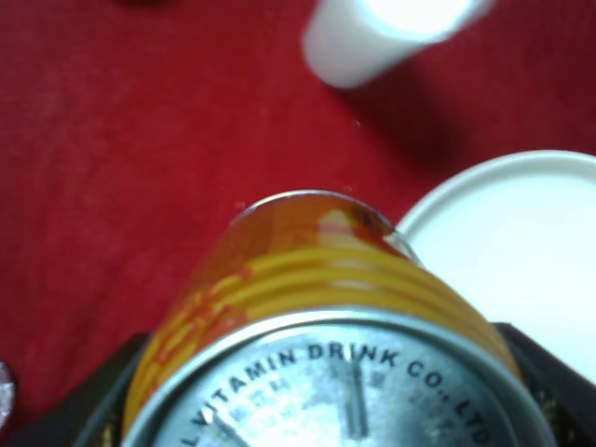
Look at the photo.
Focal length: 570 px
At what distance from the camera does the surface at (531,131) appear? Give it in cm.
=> 35.6 cm
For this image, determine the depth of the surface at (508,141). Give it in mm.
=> 356 mm
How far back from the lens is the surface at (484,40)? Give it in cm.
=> 34.8 cm
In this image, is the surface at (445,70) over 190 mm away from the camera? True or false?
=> True
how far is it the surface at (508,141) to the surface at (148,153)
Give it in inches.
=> 8.7 in
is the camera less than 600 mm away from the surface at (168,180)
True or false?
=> True
